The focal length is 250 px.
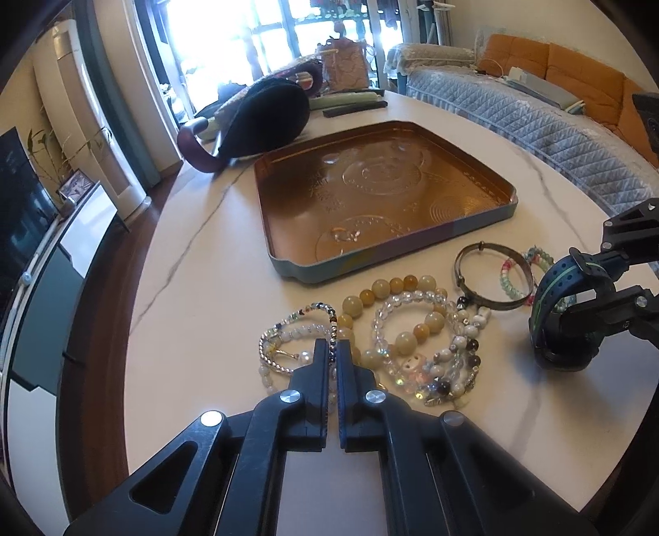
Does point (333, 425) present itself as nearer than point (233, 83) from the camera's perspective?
Yes

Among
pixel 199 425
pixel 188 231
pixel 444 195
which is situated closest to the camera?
pixel 199 425

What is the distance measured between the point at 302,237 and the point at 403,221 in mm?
89

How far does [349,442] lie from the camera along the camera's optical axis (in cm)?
6.6

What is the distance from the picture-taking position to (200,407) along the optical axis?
5.43 inches

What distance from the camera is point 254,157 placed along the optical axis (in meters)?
0.370

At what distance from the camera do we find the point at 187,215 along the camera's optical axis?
0.296m

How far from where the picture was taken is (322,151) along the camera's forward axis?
33.2cm

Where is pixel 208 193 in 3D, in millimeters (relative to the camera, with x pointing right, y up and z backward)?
(-176, 123, -320)

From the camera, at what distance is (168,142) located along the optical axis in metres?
1.471

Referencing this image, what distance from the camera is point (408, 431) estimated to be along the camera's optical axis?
6.2 centimetres

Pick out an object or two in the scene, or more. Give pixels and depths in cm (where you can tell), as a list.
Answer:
- black round bag [267,119]: 30.7 cm
- copper-lined tray [288,264]: 17.5 cm
- clear crystal bracelet [385,313]
- silver bangle [480,252]
- thin multicoloured bead bracelet [317,310]
- small ring [344,236]

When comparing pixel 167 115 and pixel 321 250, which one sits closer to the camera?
pixel 321 250

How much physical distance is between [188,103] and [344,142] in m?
3.106

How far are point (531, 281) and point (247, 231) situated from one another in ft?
0.854

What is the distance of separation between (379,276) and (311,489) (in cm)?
14.6

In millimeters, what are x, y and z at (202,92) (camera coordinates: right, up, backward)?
(-1660, 2413, -2289)

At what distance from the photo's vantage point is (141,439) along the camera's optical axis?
0.122 metres
